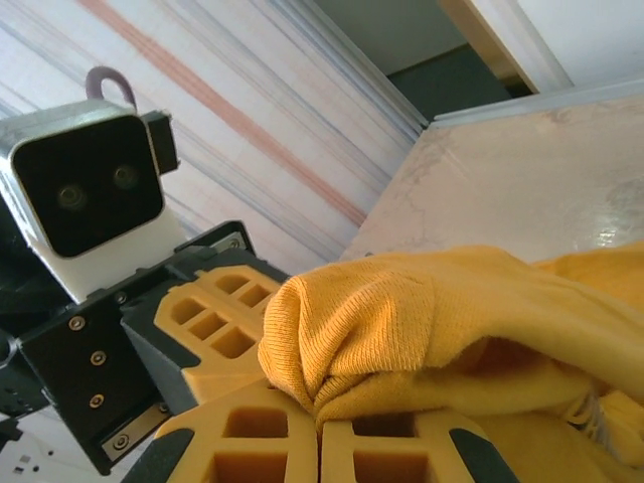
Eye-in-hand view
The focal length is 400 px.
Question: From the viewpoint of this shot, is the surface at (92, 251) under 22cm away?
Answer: Yep.

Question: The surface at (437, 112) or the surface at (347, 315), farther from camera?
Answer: Farther: the surface at (437, 112)

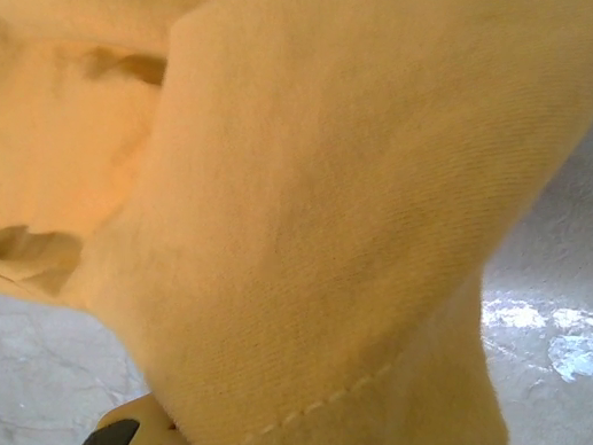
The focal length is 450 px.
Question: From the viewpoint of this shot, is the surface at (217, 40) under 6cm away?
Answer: Nope.

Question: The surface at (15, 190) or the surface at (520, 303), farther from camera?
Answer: Farther: the surface at (15, 190)

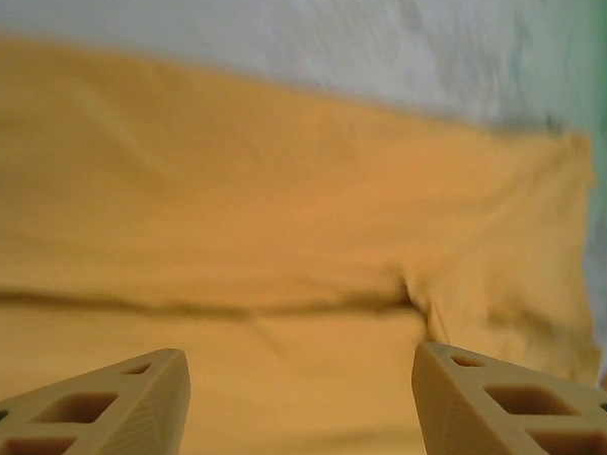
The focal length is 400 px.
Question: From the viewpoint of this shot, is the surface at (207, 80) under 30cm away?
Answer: Yep.

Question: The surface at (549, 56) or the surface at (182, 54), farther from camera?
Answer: Farther: the surface at (549, 56)

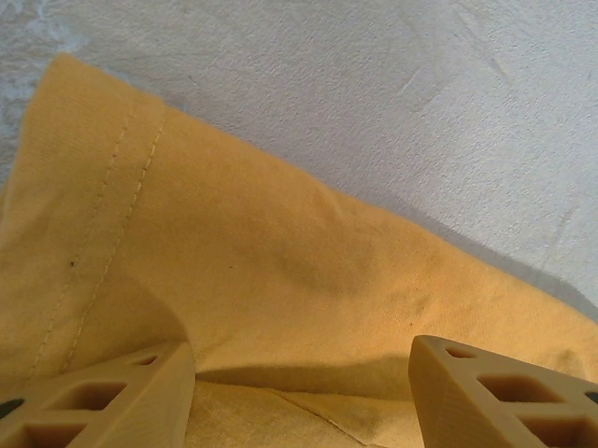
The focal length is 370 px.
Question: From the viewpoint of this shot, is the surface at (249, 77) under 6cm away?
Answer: Nope.

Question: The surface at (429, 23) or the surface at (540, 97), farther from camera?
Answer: Farther: the surface at (540, 97)

